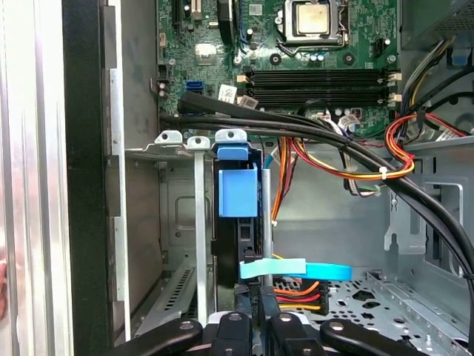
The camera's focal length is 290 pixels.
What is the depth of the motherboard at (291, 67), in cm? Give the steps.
Physical size ≈ 24.1 cm
Opposite edges: (158, 67), (397, 67)
Size in pixels = 397 − 158 = 239 px
Depth = focal length × physical size ÷ size in pixels = 290 × 24.1 ÷ 239 = 29.2 cm
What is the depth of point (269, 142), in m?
0.306
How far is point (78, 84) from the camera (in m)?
0.142
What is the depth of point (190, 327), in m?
0.103
